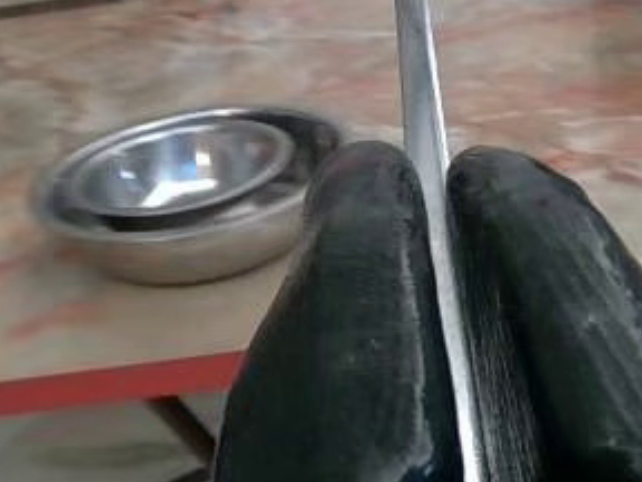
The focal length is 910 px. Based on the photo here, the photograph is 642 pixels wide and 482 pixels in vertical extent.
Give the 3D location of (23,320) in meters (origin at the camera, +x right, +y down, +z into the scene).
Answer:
(-0.148, 0.038, 0.456)

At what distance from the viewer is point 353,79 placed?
29.38 inches

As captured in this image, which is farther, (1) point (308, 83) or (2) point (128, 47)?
(2) point (128, 47)

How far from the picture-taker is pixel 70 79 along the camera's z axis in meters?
0.881

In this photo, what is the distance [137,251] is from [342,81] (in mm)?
357

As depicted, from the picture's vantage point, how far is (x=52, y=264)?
50.4 cm

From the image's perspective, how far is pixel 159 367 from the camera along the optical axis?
40.9 cm

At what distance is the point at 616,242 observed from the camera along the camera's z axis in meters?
0.076

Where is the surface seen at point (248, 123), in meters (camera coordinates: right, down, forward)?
(-0.044, -0.069, 0.527)

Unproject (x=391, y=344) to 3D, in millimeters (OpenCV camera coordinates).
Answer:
(5, 7, 64)

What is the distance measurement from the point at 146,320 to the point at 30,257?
4.63 inches

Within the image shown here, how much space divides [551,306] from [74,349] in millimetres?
382

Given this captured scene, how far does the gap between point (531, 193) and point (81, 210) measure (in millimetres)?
413

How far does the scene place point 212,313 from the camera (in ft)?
1.423

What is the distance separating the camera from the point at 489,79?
694 mm

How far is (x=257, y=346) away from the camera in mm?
70

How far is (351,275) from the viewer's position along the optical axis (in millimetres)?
71
